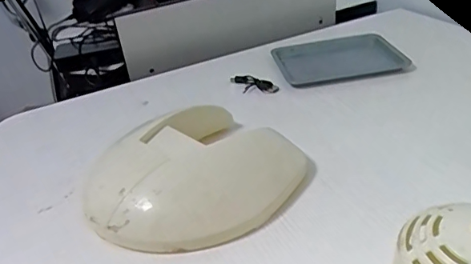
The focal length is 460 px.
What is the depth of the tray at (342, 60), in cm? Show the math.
Edges: (277, 67), (399, 50)
Real span ≈ 17.7 cm
Span in the image = √((399 - 277)² + (67 - 50)²) = 123 px
Depth = focal length · real span / span in the image = 460 · 17.7 / 123 = 66.2 cm
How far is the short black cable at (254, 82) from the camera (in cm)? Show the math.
Edges: (230, 77), (279, 89)
Real span ≈ 6.7 cm
Span in the image = √((279 - 230)² + (89 - 77)²) = 50 px
Depth = focal length · real span / span in the image = 460 · 6.7 / 50 = 61.6 cm
